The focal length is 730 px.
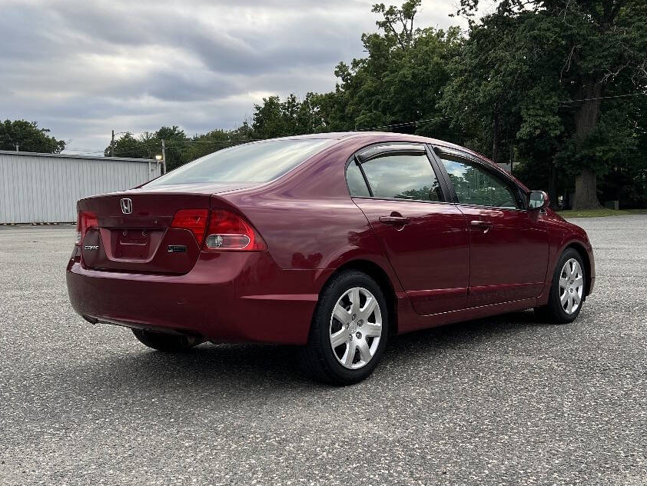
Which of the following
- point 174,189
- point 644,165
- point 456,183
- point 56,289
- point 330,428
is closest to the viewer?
point 330,428

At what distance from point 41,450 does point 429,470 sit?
5.56 ft

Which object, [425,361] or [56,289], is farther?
[56,289]

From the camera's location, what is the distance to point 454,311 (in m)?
5.03

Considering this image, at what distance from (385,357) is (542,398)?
130 centimetres

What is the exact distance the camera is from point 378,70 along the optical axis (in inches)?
2334

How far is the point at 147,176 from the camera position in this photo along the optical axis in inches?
1621

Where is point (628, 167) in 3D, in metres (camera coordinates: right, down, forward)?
(19.67, -4.83, 47.79)

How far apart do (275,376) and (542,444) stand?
1766 mm

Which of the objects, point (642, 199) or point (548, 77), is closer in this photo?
point (548, 77)

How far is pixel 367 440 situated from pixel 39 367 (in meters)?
2.49

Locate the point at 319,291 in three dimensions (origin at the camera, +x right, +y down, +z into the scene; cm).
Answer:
(-2, 27, 403)

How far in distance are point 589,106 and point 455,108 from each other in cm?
709

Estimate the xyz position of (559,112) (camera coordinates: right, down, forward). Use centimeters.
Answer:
(1312, -720, 4130)

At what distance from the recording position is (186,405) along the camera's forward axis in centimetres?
382

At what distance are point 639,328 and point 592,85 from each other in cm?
3678

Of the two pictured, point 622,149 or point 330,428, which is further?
point 622,149

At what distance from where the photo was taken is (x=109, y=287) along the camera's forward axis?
13.5 feet

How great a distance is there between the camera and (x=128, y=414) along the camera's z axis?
12.0 ft

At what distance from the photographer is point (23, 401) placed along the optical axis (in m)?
3.88

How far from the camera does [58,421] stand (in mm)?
3535

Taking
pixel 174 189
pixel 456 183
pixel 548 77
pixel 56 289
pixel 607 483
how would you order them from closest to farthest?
pixel 607 483 < pixel 174 189 < pixel 456 183 < pixel 56 289 < pixel 548 77

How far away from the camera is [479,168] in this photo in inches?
223
